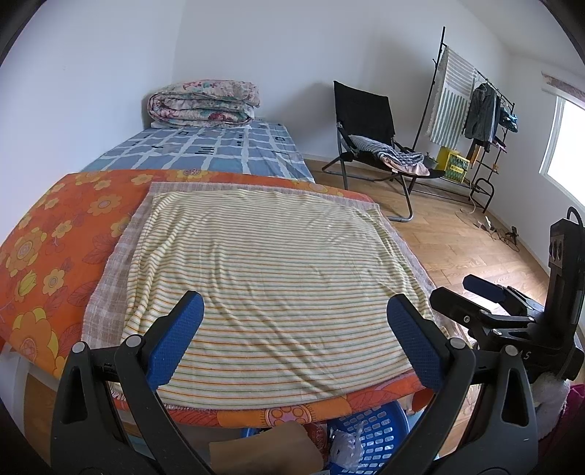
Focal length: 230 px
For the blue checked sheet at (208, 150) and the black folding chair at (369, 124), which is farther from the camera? the black folding chair
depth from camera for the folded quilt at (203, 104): approx. 1.18 metres
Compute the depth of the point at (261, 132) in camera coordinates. approx. 1.35 metres
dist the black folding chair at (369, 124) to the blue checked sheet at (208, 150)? approx. 1.26 metres
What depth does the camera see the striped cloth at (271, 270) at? approx. 0.37 metres
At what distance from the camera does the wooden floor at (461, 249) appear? approx. 1.24 metres
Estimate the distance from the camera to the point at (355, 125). approx. 1.53 metres
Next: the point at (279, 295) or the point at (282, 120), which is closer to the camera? the point at (279, 295)
